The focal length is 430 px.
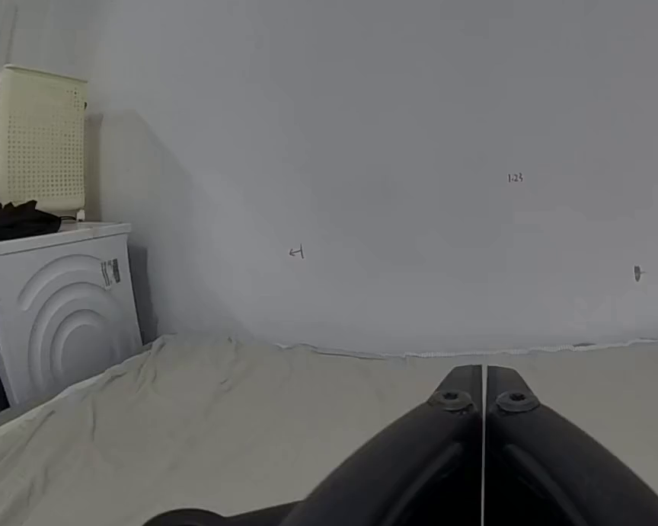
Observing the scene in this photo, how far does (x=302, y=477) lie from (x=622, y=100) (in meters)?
1.147

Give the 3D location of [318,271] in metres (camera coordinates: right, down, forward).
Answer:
(-0.031, 0.025, 1.305)

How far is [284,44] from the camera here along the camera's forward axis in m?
1.223

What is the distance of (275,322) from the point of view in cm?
139.5

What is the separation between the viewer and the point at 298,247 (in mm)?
1315

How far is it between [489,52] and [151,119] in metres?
1.174

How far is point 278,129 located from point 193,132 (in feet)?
1.083

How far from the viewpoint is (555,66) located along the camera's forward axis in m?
0.947

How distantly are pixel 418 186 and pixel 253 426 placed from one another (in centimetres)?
73.3

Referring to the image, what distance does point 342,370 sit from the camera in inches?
41.99

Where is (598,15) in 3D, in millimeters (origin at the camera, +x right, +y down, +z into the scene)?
(694, -670, 869)

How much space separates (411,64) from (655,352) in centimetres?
101.3

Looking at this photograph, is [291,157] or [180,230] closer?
[291,157]

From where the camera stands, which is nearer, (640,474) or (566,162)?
(640,474)

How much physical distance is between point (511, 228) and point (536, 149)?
0.226 m

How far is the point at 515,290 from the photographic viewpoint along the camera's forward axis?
1.103 m

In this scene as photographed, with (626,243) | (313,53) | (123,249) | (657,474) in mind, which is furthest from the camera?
(123,249)

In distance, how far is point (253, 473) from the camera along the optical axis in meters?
0.679

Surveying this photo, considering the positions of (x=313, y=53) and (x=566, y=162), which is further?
(x=313, y=53)

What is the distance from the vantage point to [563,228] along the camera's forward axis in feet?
3.362

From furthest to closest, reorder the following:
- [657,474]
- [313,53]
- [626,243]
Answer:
1. [313,53]
2. [626,243]
3. [657,474]

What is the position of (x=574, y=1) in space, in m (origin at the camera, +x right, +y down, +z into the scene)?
(0.629, -0.714, 0.886)

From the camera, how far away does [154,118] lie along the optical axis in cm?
146.2
